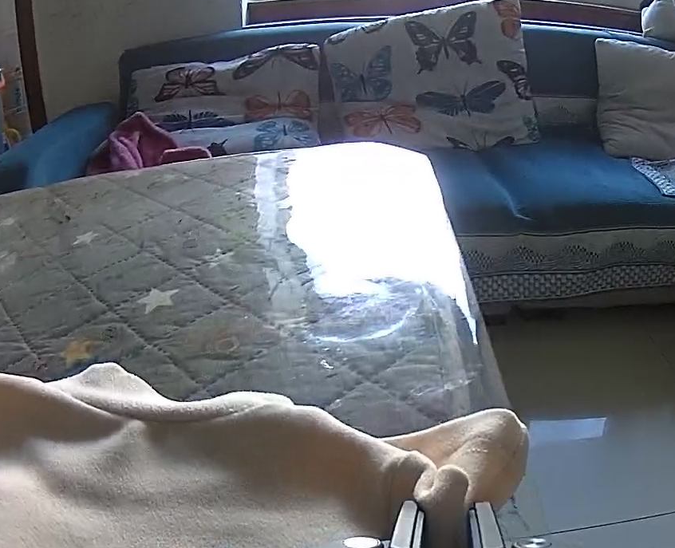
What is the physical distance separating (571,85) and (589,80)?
6.4 cm

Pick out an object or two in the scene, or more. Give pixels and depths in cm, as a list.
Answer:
- tiled floor (668, 428): 105.8 cm
- quilted table (165, 293): 34.2 cm

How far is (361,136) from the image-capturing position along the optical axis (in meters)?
1.662

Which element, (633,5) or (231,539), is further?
(633,5)

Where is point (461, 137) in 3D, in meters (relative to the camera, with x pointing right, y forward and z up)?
(0.347, 1.678, 0.404)

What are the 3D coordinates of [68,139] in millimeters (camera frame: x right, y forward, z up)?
(-728, 1456, 380)

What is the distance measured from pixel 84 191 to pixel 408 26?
4.533ft

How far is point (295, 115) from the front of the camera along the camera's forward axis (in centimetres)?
173.2

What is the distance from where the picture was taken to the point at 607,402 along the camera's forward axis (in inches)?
45.24

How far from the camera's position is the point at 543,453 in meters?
1.044

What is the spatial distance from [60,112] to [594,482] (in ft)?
6.694

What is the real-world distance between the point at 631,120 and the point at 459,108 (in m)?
0.547

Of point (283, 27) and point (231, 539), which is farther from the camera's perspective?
point (283, 27)

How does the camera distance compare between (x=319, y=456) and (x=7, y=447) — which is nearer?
(x=319, y=456)

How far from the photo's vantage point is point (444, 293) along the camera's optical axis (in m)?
0.313

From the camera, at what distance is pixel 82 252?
40.9cm

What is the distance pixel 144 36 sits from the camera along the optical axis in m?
1.861

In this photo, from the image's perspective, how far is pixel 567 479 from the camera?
0.978m
